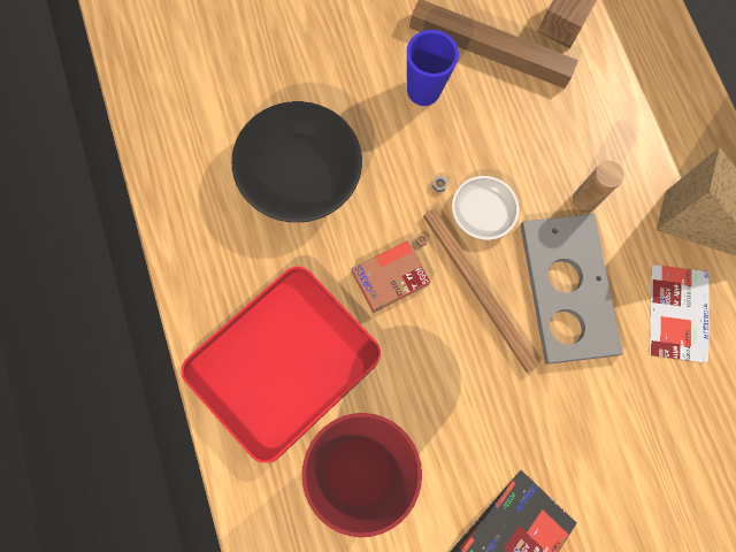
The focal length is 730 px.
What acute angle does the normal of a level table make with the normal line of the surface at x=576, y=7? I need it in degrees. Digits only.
0
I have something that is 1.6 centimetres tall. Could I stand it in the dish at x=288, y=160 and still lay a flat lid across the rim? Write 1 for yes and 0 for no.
1
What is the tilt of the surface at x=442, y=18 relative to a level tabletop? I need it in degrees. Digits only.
1
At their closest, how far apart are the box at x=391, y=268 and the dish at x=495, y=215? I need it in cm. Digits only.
4.9
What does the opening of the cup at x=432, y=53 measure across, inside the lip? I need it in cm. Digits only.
4.0
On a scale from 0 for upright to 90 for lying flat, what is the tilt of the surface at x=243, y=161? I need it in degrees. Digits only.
34
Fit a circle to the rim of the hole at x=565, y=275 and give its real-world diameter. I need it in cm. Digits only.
3.2
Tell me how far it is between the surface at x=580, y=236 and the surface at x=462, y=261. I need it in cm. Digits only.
11.2
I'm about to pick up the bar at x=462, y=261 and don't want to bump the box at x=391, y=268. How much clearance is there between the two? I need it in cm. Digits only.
2.8
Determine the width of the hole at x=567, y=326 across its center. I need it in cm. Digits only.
3.2
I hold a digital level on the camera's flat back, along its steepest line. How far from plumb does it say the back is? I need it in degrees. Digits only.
76
